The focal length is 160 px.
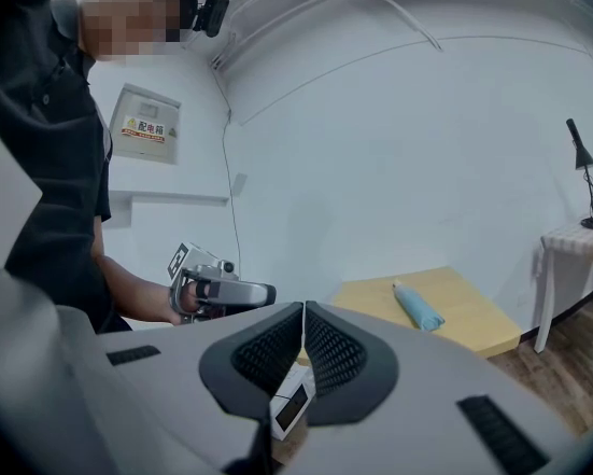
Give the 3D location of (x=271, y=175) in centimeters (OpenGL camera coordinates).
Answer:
(-17.9, 43.8, -109.6)

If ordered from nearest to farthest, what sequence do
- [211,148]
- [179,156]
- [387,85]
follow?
1. [387,85]
2. [179,156]
3. [211,148]

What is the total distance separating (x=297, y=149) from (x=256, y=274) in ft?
3.142

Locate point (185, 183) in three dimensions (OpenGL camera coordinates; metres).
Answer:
(-0.702, 0.325, -0.892)

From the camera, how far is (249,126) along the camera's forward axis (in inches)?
45.59

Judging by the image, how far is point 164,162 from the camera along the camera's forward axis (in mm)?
803

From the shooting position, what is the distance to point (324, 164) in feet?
2.998

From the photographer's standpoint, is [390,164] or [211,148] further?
[211,148]

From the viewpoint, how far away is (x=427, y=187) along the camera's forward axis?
0.669 m

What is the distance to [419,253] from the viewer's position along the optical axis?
72.9cm

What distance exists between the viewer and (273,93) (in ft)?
3.323

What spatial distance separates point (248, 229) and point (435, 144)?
134.6 centimetres

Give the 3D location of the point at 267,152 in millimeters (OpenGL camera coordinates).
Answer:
(-220, 619, -1096)

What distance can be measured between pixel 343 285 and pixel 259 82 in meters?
1.729

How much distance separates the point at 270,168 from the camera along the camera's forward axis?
109.5 cm

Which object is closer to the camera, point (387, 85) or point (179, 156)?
point (387, 85)

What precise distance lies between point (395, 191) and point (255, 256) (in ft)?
3.410

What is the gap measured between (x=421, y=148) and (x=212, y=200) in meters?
1.366

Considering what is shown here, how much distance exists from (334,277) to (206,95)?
1801mm

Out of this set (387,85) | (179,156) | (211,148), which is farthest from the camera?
(211,148)

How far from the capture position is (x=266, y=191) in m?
1.131

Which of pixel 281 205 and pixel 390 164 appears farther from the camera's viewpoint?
pixel 281 205

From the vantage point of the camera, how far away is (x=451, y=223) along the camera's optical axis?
63.1 cm
